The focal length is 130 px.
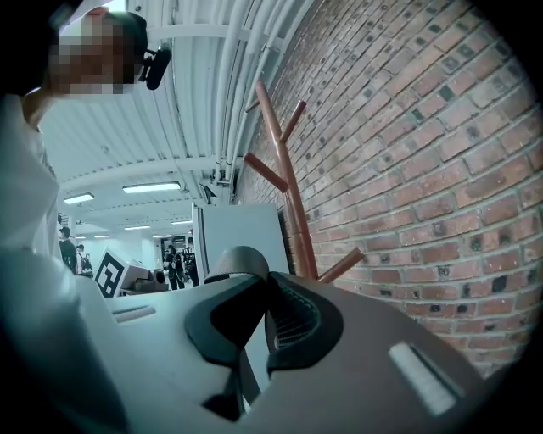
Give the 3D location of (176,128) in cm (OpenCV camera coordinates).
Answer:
(-136.1, -123.1, 136.4)

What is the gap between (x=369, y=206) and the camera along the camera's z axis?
371 mm

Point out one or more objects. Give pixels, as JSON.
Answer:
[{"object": "strap", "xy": [243, 258]}]

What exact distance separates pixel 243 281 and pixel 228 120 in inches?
77.26

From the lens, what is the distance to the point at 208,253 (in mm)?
650

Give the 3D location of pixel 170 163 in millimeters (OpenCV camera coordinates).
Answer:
(-1827, -935, 1881)

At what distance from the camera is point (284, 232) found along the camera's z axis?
95.1 cm

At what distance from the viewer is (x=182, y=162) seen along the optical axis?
198.2cm

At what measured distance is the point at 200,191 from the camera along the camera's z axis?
3385 mm

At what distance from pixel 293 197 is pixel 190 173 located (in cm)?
305.9

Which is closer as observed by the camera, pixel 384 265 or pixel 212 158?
pixel 384 265

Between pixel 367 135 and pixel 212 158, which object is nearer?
pixel 367 135

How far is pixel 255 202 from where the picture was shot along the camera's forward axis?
1.581 meters

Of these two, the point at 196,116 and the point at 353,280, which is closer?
the point at 353,280

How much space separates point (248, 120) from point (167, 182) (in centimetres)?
192.6

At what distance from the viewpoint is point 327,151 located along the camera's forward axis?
50.2cm

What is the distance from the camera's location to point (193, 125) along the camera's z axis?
1449 mm

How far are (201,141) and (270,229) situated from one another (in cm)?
201.2
